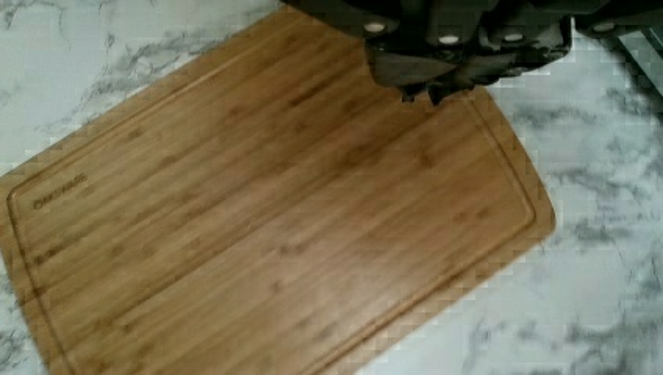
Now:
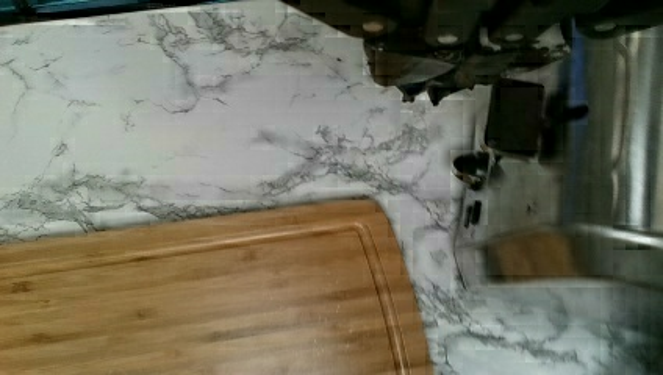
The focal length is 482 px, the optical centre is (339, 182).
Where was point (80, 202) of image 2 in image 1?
[145, 69]
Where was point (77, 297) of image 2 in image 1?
[180, 122]
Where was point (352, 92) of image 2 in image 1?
out of view
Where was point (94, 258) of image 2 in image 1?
[179, 91]
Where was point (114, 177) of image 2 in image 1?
[161, 40]
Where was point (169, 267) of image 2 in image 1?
[237, 73]
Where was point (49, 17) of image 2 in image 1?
out of view
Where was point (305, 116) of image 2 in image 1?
out of view
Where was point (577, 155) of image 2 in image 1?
out of view
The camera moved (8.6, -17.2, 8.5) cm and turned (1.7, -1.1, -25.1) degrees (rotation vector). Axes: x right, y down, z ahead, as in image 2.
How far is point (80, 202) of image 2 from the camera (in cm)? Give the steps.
In image 1: (145, 69)
Lens distortion: small
Without the rotation = (145, 69) rotated by (-1.7, 1.1, 25.1) degrees = (219, 16)
Parallax in y = 16 - 202 = -186 px
Pixels from centre = 16 - 182 = -166 px
Depth = (focal length * move down - pixels from centre * move ahead) / parallax = (482 * (-17.2) - (-166) * 8.5) / (-186) = (-8290.4 - (-1411)) / (-186) = -6879.4 / (-186) = 37.0 cm
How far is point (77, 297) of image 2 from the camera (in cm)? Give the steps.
In image 1: (180, 122)
Lens distortion: small
Without the rotation = (180, 122) rotated by (-1.7, 1.1, 25.1) degrees = (228, 77)
Parallax in y = 77 - 297 = -220 px
Pixels from centre = 77 - 182 = -105 px
Depth = (focal length * move down - pixels from centre * move ahead) / parallax = (482 * (-17.2) - (-105) * 8.5) / (-220) = (-8290.4 - (-892.5)) / (-220) = -7397.9 / (-220) = 33.6 cm
